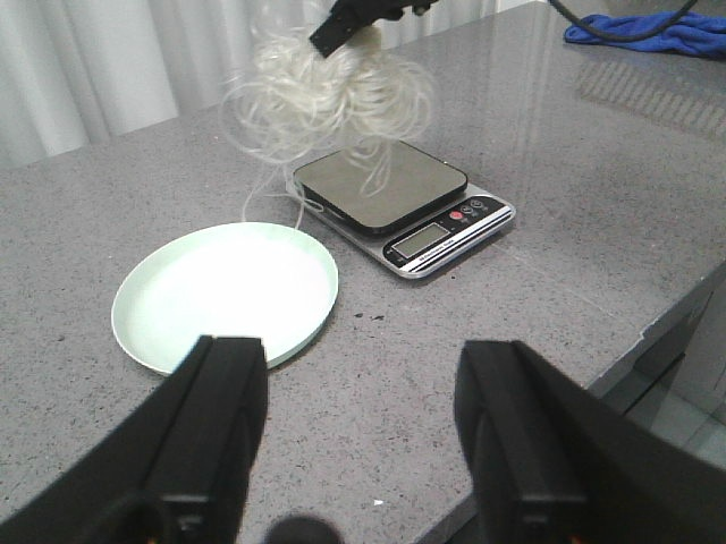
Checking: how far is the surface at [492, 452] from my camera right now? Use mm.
89 mm.
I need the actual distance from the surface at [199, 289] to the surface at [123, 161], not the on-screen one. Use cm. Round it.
29 cm.
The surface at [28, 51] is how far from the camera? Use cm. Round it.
64 cm.
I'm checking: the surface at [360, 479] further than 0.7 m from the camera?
No.
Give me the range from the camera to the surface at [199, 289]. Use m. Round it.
0.48 m.
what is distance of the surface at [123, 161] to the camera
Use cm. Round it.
69 cm.
